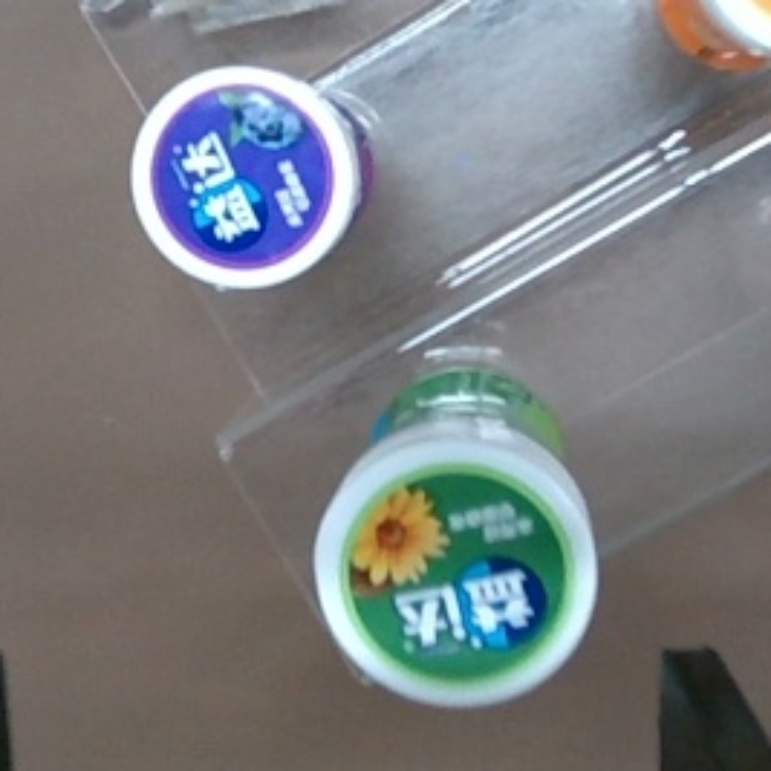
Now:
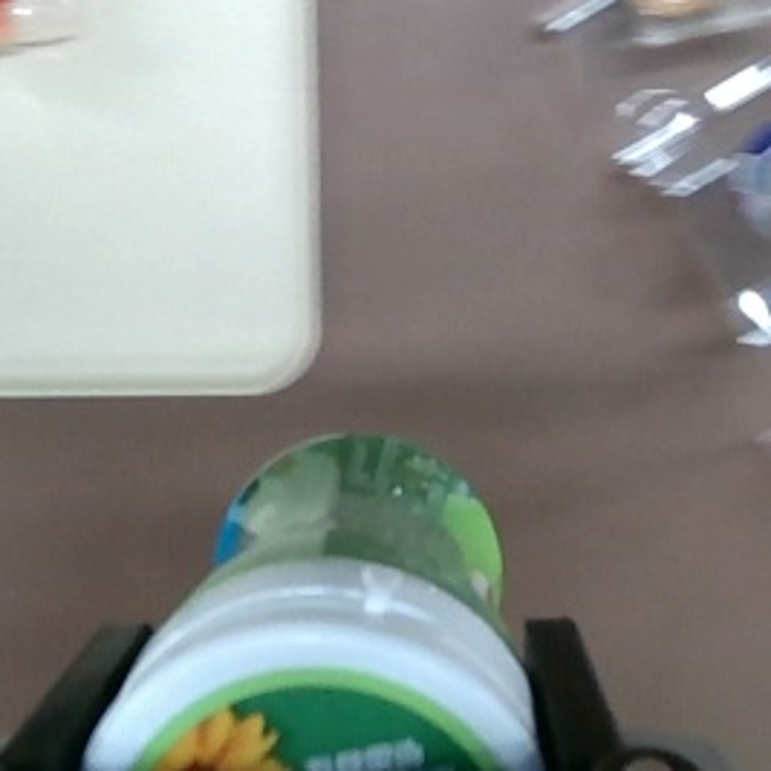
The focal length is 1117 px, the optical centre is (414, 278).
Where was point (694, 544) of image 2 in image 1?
[322, 639]
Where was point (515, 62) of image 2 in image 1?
[77, 51]
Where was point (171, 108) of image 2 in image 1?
out of view
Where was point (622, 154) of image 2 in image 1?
hidden
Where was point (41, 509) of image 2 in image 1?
out of view
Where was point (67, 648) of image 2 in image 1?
out of view
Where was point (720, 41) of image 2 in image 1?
[314, 21]
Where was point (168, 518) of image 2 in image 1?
out of view
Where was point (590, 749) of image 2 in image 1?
on the gripper
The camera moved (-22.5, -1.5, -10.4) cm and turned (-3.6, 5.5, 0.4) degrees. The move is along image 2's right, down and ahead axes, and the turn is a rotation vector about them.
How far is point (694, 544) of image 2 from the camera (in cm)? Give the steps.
Same point in image 1: (322, 639)
Lens distortion: small
With the camera's turn undone = (322, 639) rotated by (3.6, -5.5, -0.4) degrees = (218, 568)
Parallax in x = 218 - 694 = -476 px
Pixels from centre = 218 - 414 = -196 px
Depth = (focal length * move right - pixels from centre * move ahead) / parallax = (1117 * (-22.5) - (-196) * (-10.4)) / (-476) = (-25132.5 - 2038.4) / (-476) = -27170.9 / (-476) = 57.1 cm
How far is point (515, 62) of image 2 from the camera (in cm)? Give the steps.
Same point in image 1: (77, 51)
Lens distortion: small
With the camera's turn undone = (77, 51) rotated by (3.6, -5.5, -0.4) degrees = (-52, -30)
Parallax in x = -52 - 515 = -567 px
Pixels from centre = -52 - 414 = -466 px
Depth = (focal length * move right - pixels from centre * move ahead) / parallax = (1117 * (-22.5) - (-466) * (-10.4)) / (-567) = (-25132.5 - 4846.4) / (-567) = -29978.9 / (-567) = 52.9 cm
